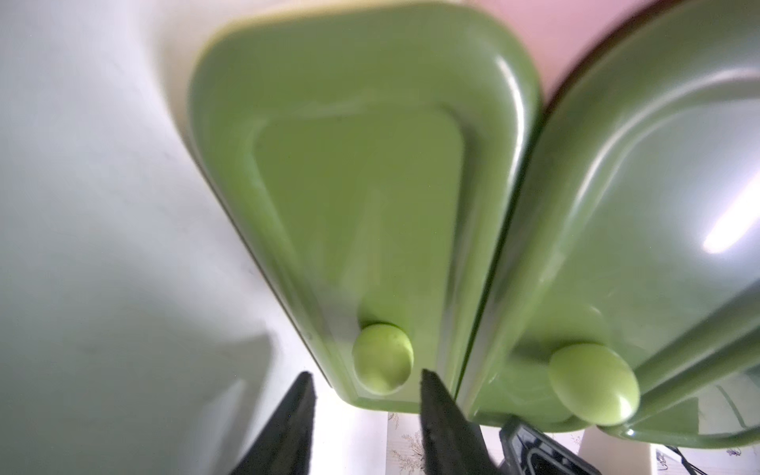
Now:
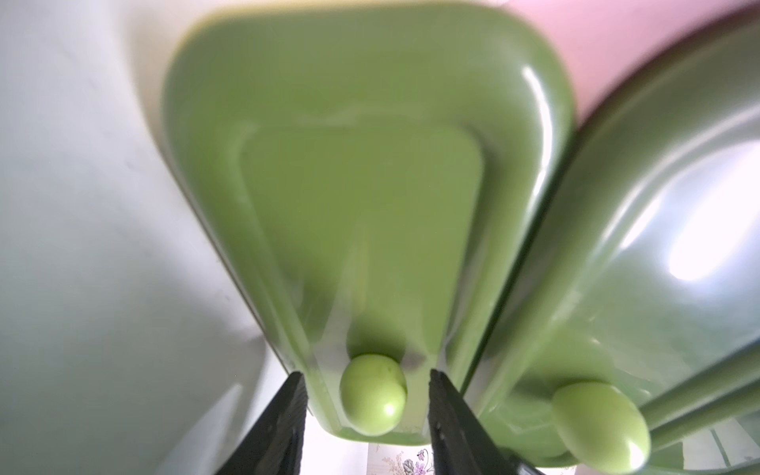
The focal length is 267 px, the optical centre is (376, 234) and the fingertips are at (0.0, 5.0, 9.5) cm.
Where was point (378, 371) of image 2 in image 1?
[386, 339]
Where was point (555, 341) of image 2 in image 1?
[545, 303]
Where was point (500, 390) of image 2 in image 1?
[500, 355]
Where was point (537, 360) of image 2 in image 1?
[532, 322]
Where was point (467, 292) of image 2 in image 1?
[461, 261]
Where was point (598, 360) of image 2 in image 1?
[590, 321]
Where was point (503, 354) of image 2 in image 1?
[499, 318]
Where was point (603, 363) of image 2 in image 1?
[595, 324]
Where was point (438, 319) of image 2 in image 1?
[435, 288]
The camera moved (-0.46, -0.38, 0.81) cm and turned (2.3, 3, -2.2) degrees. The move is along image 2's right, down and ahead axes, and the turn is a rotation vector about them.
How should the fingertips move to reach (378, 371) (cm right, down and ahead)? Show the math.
In image 1: (386, 339)
Lens distortion: small, but non-square pixels can throw off triangulation
Estimated depth ≈ 9.2 cm
Right of the camera ≈ 0.1 cm
Down from the camera ≈ 4.4 cm
Offset = (right, down, depth) - fingertips = (0.1, 4.4, 9.2) - (0.0, 5.0, 9.5) = (0.1, -0.6, -0.3) cm
Between the fingers? yes
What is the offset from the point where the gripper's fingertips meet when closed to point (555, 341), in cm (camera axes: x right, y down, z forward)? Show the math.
In image 1: (545, 303)
Lens distortion: small
Corrected for the turn = (545, 303) rotated by (-2.3, -3, 2.2) degrees = (525, 318)
Shift in x = 525 - 555 = -30 px
Pixels from centre = 525 - 376 = 149 px
Depth = (focal length × move right - pixels from centre × move ahead) / shift = (267 × (-0.46) - 149 × 0.81) / (-30) = (-122.82 - 120.69) / (-30) = -243.51 / (-30) = 8.1 cm
Right of the camera ≈ 5.5 cm
Down from the camera ≈ 3.1 cm
Offset = (right, down, depth) - fingertips = (5.5, 3.1, 8.1) - (0.0, 5.0, 9.5) = (5.5, -1.9, -1.4) cm
Between the fingers? no
